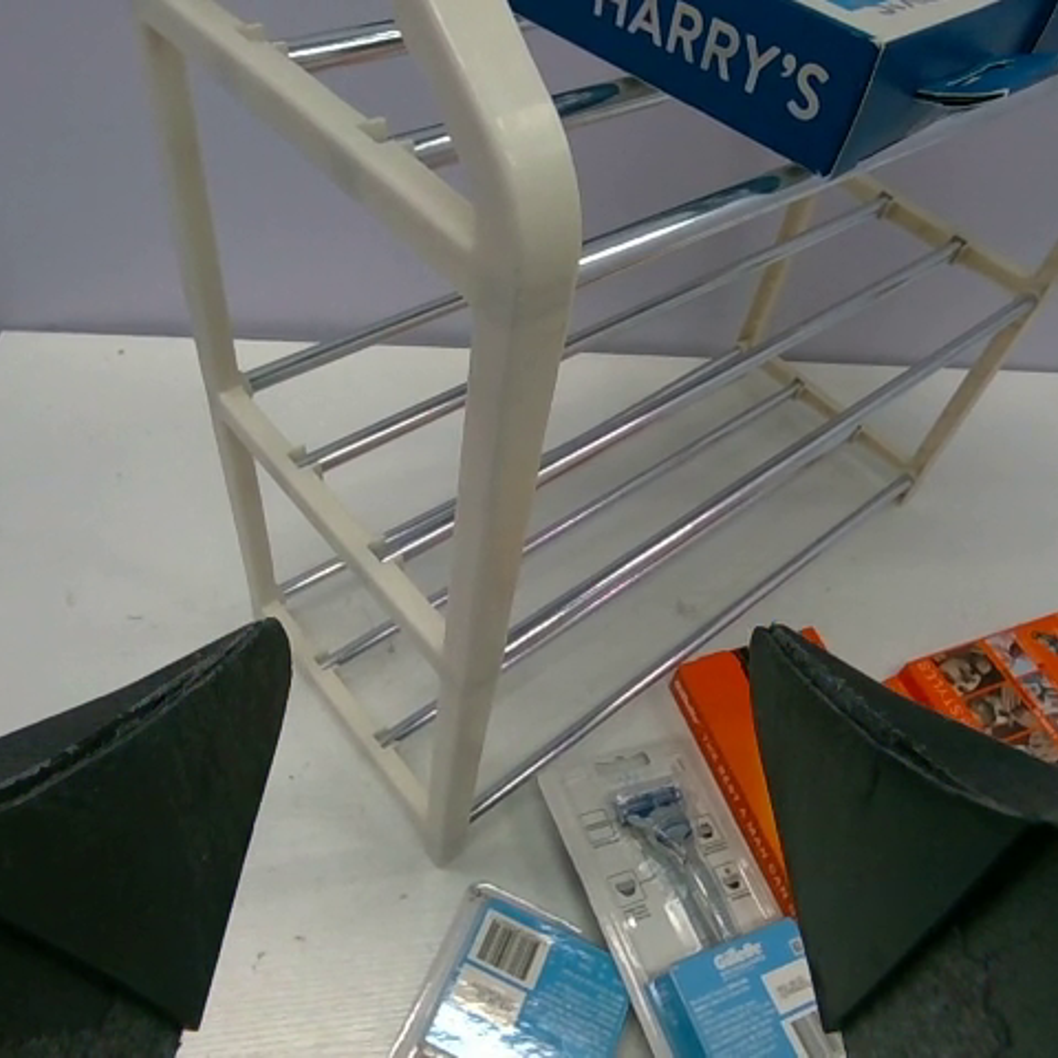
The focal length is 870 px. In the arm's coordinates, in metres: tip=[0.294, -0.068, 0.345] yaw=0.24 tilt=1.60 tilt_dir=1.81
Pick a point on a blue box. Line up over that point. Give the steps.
Blue box: pixel (827, 82)
Going straight down, the gripper lands at: (438, 1030)
Offset right in the image ≈ 0.063 m
Offset up in the image ≈ 0.132 m
Image right, in the arm's axes = (cos(yaw), sin(yaw)) = (cos(0.24), sin(0.24)) = (0.971, 0.238)
Image up, in the arm's axes = (-sin(yaw), cos(yaw)) = (-0.238, 0.971)
Move = offset right × image right + offset up × image up = 0.063 × (0.971, 0.238) + 0.132 × (-0.238, 0.971) = (0.030, 0.143) m
Goal = tip + move = (0.294, -0.068) + (0.030, 0.143) = (0.324, 0.075) m
Distance to move = √(0.030² + 0.143²) = 0.146 m
Already lined up (within 0.02 m)? 0.146 ≥ 0.02, so no
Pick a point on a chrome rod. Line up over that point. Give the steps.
Chrome rod: pixel (523, 772)
Going straight down, the gripper lands at: (438, 1030)
Offset right in the image ≈ 0.034 m
Offset up in the image ≈ 0.126 m
Image right, in the arm's axes = (cos(yaw), sin(yaw)) = (cos(0.24), sin(0.24)) = (0.971, 0.238)
Image up, in the arm's axes = (-sin(yaw), cos(yaw)) = (-0.238, 0.971)
Move = offset right × image right + offset up × image up = 0.034 × (0.971, 0.238) + 0.126 × (-0.238, 0.971) = (0.003, 0.130) m
Goal = tip + move = (0.294, -0.068) + (0.003, 0.130) = (0.297, 0.062) m
Distance to move = √(0.003² + 0.130²) = 0.130 m
Already lined up (within 0.02 m)? 0.130 ≥ 0.02, so no
